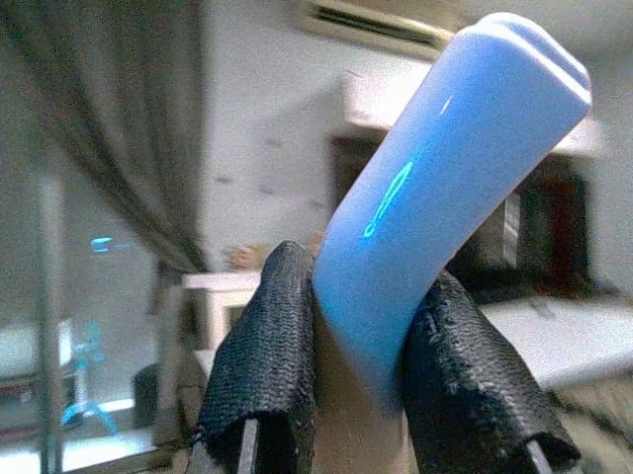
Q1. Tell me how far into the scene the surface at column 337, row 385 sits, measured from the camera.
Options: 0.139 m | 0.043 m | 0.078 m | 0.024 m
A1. 0.078 m

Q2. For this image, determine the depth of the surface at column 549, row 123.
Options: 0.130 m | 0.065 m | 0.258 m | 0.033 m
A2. 0.065 m

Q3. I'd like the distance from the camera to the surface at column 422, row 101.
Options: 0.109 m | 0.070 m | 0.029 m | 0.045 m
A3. 0.070 m

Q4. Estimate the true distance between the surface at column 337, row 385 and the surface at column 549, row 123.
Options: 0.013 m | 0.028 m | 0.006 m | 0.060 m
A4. 0.060 m

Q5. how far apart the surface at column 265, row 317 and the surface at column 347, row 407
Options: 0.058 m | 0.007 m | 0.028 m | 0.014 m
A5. 0.028 m

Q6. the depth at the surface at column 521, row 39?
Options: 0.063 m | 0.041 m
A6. 0.063 m

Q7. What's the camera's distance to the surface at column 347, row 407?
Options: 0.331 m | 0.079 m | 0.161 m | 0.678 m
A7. 0.079 m

